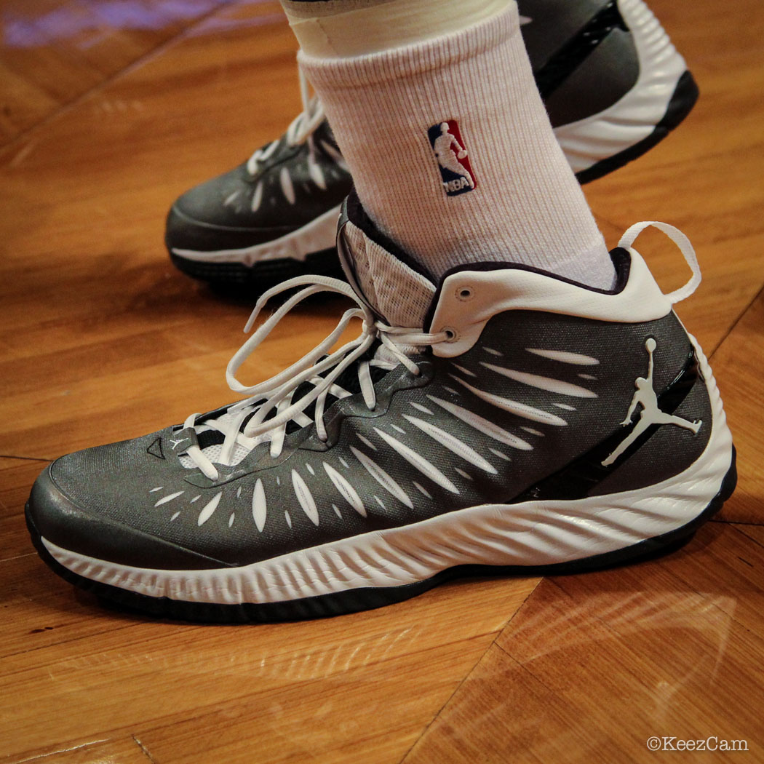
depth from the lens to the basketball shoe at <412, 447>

616 mm

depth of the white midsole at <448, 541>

624 mm

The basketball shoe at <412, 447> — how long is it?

315 mm

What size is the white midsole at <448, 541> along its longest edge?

303 mm

